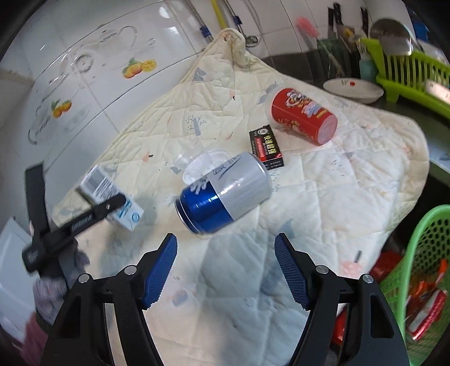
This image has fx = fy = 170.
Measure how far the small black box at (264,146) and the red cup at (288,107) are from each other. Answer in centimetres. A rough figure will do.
approx. 8 cm

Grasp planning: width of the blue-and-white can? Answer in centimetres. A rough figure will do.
approx. 6 cm

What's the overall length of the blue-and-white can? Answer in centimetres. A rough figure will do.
approx. 11 cm

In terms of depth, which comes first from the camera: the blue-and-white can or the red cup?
the blue-and-white can

